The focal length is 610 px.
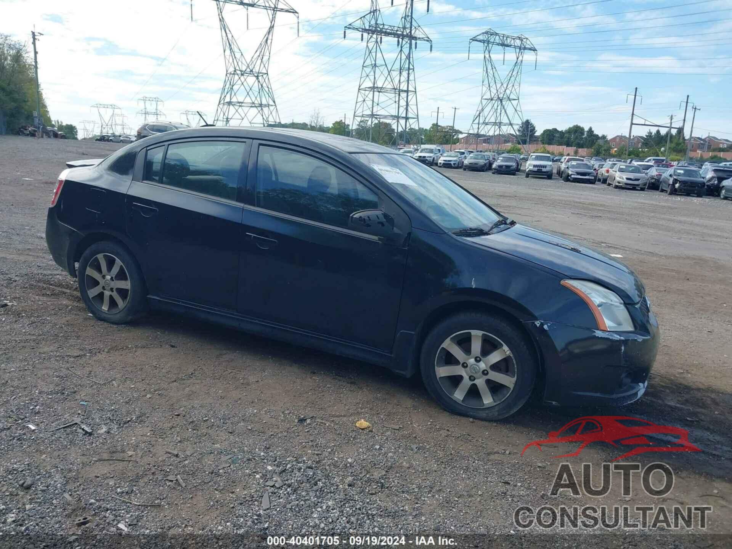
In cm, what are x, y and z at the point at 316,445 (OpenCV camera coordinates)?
(-28, 97, 349)

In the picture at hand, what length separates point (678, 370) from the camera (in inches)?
202

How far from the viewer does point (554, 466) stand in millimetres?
3449

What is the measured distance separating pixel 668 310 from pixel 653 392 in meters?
2.90

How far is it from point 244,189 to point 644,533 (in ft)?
11.1

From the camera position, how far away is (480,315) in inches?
152

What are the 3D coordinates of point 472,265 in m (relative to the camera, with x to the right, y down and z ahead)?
(0.68, -0.05, 3.90)

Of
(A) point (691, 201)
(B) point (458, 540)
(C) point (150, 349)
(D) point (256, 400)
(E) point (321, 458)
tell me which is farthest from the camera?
(A) point (691, 201)

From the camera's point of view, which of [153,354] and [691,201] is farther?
[691,201]

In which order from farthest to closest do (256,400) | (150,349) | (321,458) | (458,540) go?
(150,349), (256,400), (321,458), (458,540)

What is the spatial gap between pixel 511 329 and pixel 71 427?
8.75 ft

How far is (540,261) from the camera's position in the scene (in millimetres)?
3926

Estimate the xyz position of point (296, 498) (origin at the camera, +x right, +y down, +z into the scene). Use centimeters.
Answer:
(-34, 109, 298)

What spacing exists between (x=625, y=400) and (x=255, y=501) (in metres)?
2.34

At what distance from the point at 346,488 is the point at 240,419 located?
3.12 ft

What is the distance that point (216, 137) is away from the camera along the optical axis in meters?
4.82

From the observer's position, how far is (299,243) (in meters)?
4.32

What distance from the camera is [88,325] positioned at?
5.14m

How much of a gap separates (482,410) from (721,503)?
137cm

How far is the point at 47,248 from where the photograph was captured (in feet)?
26.1

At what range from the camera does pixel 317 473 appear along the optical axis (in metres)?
3.20

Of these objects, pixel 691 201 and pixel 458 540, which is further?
pixel 691 201

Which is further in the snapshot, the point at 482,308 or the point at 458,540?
the point at 482,308
